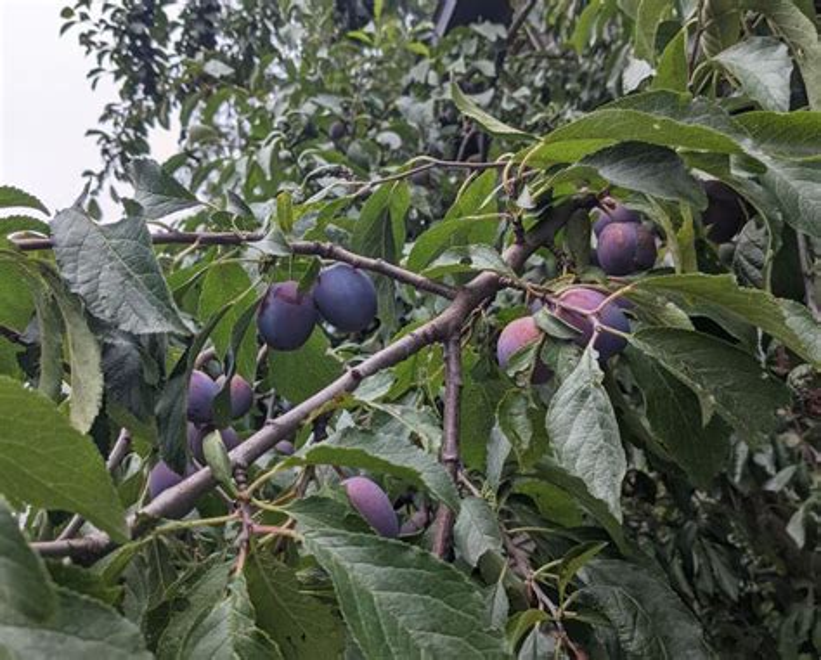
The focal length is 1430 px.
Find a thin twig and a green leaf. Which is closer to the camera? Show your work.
Thin twig: at (449, 442), depth ≈ 75.4 cm
Green leaf: at (397, 593), depth ≈ 63.3 cm
Compare the depths: 63.3 < 75.4
Closer to the camera: green leaf
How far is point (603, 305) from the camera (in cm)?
77.8
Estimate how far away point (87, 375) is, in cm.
68.6
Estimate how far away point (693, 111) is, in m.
0.776
